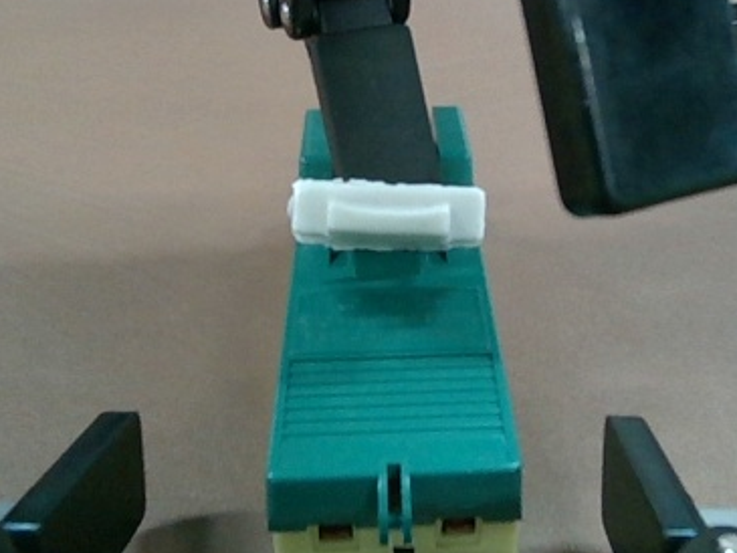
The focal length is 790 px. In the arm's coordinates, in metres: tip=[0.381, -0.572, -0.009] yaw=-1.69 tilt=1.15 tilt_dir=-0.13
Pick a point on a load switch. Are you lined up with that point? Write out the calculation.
Load switch: at (384, 396)
Where the gripper would land, going straight down: (373, 459)
Offset right in the picture ≈ 0.003 m
Offset up in the picture ≈ -0.011 m, ignoring height (the point only appears above the landing spot because of the viewpoint)
Picture right, in the arm's axes = (cos(yaw), sin(yaw)) = (cos(-1.69), sin(-1.69)) = (-0.119, -0.993)
Picture up, in the arm's axes = (-sin(yaw), cos(yaw)) = (0.993, -0.119)
Move = offset right · picture right + offset up · picture up = 0.003 · (-0.119, -0.993) + (-0.011) · (0.993, -0.119) = (-0.011, -0.002) m
Goal = tip + move = (0.381, -0.572) + (-0.011, -0.002) = (0.370, -0.574) m
Length of the move = √((-0.011)² + (-0.002)²) = 0.011 m
Lined up (within 0.02 m)? 0.011 < 0.02, so yes
